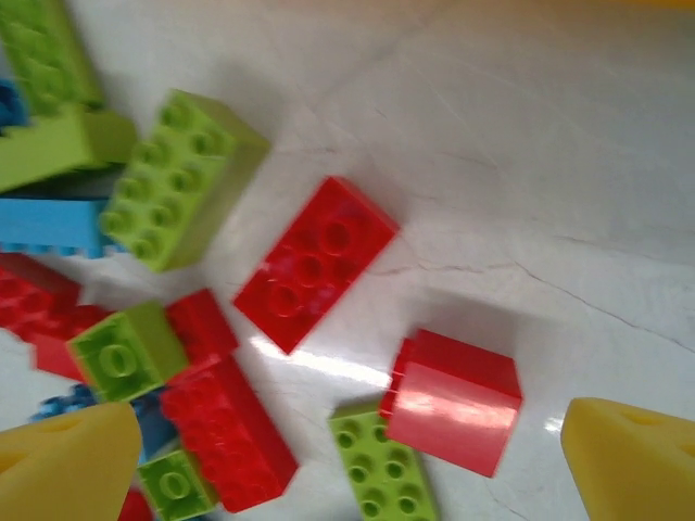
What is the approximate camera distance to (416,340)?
0.513 ft

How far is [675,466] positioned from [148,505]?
0.797 ft

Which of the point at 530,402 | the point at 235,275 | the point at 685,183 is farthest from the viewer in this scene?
the point at 235,275

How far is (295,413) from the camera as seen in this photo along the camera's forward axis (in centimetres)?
19.4

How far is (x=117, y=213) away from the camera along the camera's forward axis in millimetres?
163

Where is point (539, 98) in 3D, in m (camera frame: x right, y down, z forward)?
(0.067, -0.056, 0.144)

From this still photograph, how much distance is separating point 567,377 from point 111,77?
0.23 meters

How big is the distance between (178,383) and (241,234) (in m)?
0.07

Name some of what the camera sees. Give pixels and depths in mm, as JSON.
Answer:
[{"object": "red brick", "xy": [451, 399], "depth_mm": 140}]

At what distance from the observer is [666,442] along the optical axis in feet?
0.23

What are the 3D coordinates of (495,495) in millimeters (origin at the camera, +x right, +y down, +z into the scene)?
(63, 96, 175)

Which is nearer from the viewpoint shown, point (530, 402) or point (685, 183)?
point (685, 183)

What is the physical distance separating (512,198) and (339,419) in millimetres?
111

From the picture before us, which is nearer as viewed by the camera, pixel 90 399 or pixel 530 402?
pixel 530 402

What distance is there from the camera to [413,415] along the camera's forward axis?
0.474 ft

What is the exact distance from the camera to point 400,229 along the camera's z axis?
6.46 inches

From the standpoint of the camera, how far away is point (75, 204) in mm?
169

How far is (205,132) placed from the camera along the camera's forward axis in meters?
0.15
